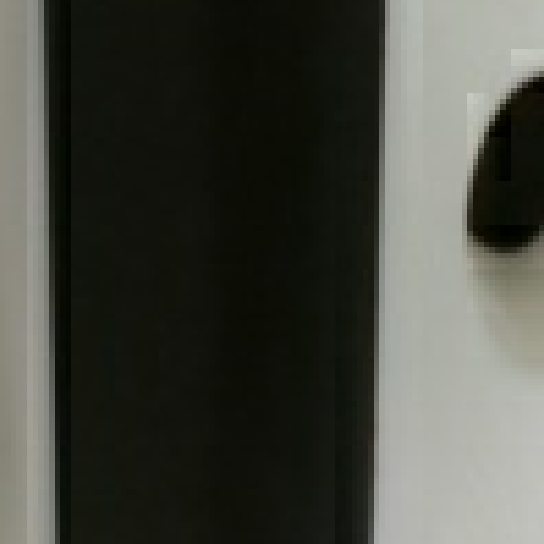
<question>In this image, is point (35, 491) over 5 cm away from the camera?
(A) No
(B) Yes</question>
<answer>(B) Yes</answer>
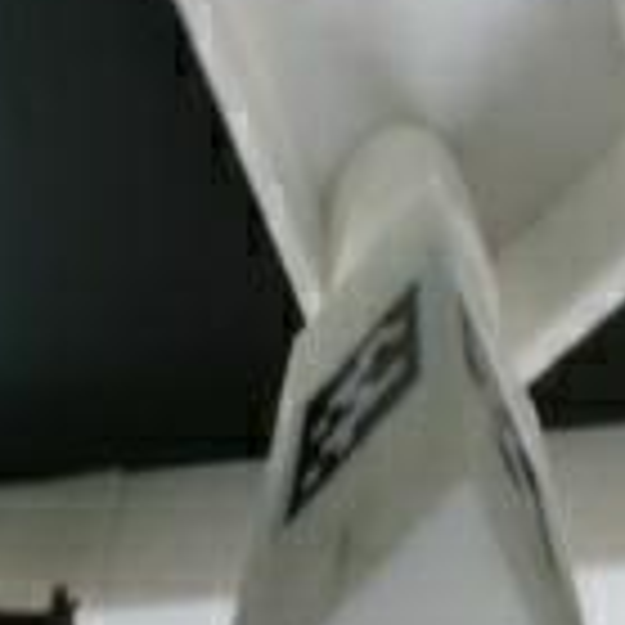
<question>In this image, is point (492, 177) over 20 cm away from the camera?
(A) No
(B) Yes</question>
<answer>(A) No</answer>
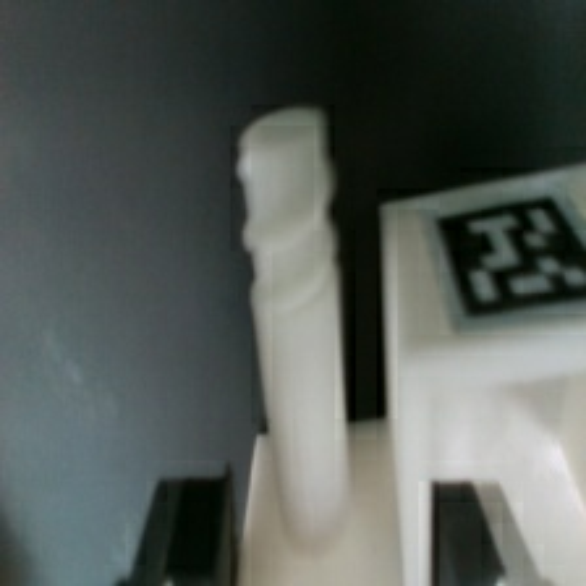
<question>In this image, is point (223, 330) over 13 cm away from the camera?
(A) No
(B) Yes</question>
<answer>(A) No</answer>
